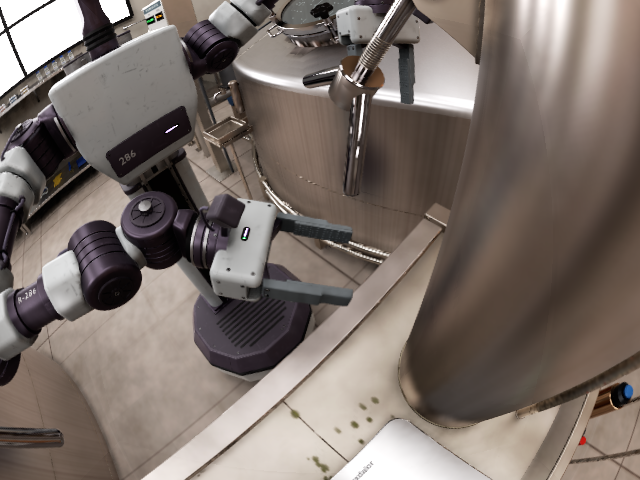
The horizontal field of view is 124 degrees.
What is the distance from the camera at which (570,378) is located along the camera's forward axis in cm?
10.0

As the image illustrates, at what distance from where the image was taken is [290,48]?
1.107 metres

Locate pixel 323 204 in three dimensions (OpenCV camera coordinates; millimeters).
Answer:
(17, -171, 1421)

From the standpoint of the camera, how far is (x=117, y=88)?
0.382 meters

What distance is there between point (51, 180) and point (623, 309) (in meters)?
4.329

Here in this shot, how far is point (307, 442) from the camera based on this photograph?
30.2 centimetres

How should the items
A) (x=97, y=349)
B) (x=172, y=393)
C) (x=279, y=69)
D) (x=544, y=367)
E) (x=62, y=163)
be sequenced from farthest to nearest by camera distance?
(x=62, y=163), (x=97, y=349), (x=172, y=393), (x=279, y=69), (x=544, y=367)

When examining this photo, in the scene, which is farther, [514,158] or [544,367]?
[544,367]

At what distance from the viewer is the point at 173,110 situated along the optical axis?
1.595 ft

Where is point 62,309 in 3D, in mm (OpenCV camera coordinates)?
(-269, 73, 221)

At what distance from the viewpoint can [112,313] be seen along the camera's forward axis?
1504 mm

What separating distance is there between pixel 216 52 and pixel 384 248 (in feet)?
3.717

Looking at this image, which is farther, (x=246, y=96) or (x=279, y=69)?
(x=246, y=96)

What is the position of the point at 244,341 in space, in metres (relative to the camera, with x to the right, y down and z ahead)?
(-0.291, 0.391, 1.073)

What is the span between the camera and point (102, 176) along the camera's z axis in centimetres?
267.2

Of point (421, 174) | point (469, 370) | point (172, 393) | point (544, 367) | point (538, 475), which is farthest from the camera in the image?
point (172, 393)

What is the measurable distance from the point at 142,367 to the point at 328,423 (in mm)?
1415

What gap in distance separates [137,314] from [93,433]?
756 millimetres

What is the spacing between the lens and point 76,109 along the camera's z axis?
0.344 metres

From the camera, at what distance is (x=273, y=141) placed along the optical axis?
1386 mm

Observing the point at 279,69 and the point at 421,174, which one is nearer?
the point at 421,174

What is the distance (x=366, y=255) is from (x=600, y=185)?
1.417 metres

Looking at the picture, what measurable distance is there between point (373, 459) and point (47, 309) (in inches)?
15.51
